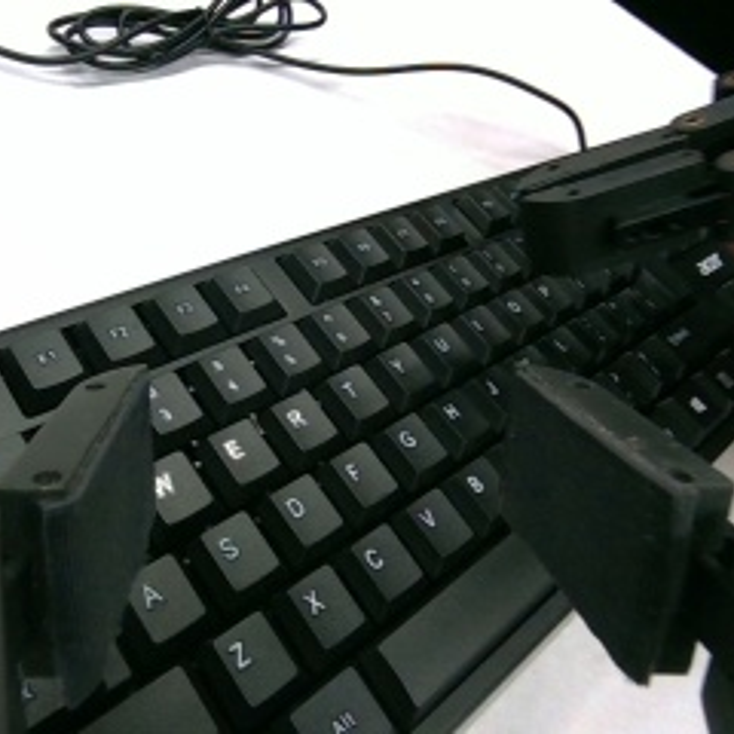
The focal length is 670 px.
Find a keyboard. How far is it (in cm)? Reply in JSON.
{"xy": [344, 597], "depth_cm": 14.1}
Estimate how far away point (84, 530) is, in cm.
7.1
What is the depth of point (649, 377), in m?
0.22
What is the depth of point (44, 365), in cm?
15.0
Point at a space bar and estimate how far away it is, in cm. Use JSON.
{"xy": [420, 665], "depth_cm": 13.9}
